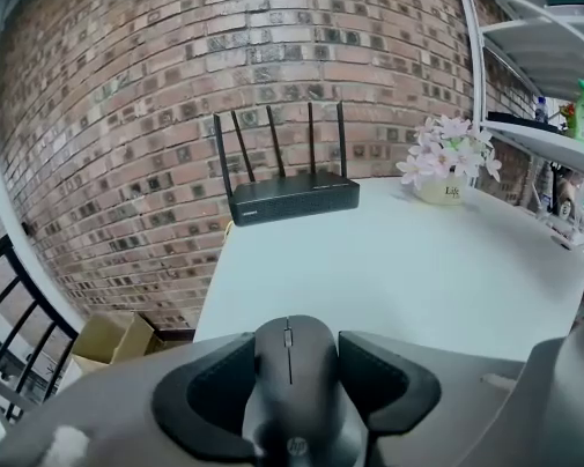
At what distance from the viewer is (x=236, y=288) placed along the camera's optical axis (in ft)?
0.582

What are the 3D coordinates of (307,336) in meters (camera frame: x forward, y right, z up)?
(0.107, 0.010, -0.071)

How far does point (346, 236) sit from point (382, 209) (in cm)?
13.0

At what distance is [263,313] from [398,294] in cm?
13.1

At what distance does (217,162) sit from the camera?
481 millimetres

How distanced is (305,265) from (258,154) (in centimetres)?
41.0

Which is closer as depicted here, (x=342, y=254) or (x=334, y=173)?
(x=342, y=254)

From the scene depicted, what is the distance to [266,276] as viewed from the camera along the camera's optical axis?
0.621ft

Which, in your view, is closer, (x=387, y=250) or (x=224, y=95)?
(x=387, y=250)

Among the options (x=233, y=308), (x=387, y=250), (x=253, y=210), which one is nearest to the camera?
(x=233, y=308)

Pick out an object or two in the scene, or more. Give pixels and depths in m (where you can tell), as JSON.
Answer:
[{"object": "white table", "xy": [407, 268], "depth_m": 0.175}, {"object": "brick wall", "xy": [154, 96]}]

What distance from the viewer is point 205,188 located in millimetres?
511

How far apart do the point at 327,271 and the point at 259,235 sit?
13.0cm

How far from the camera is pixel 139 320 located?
66.4cm

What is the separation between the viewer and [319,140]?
1.602ft

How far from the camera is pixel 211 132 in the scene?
440mm

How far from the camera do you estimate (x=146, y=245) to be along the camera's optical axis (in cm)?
56.5

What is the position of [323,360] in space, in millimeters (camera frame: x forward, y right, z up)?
(97, 21, -83)
